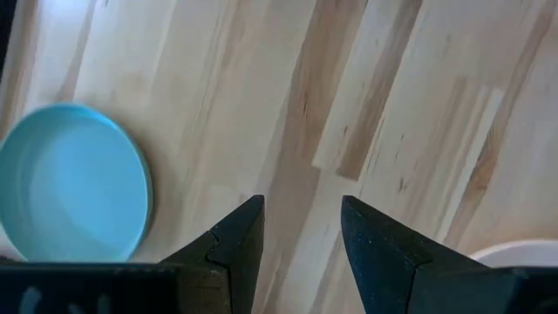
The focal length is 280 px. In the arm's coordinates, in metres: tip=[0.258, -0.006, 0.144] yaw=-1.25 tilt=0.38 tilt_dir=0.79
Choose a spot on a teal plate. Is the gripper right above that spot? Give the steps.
Teal plate: at (76, 181)
Going straight down, the gripper lands at: (322, 178)
Error right in the image ≈ -0.268 m
Error up in the image ≈ -0.007 m
Image right, in the arm's axes = (cos(yaw), sin(yaw)) = (cos(-1.25), sin(-1.25)) = (0.315, -0.949)
Image up, in the arm's axes = (-sin(yaw), cos(yaw)) = (0.949, 0.315)
Move = error right * image right + error up * image up = -0.268 * (0.315, -0.949) + (-0.007) * (0.949, 0.315) = (-0.091, 0.252) m
Target = tip + move = (0.258, -0.006) + (-0.091, 0.252) = (0.167, 0.246) m
Distance to move = sqrt((-0.091)^2 + 0.252^2) = 0.268 m
Lined up (within 0.02 m)? 0.268 >= 0.02, so no
